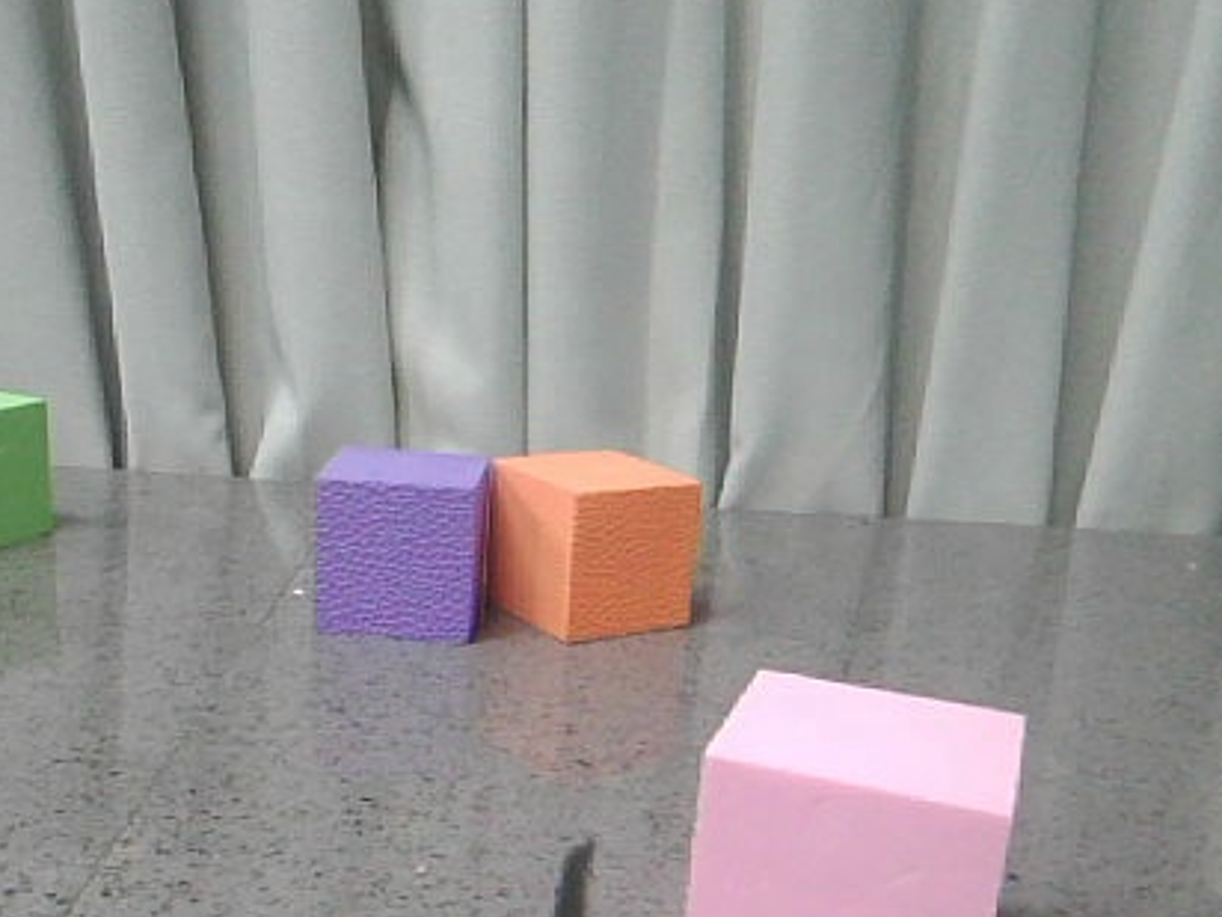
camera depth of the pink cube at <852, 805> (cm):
30
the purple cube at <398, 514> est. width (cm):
6
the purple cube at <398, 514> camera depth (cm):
53
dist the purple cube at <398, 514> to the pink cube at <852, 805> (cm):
27
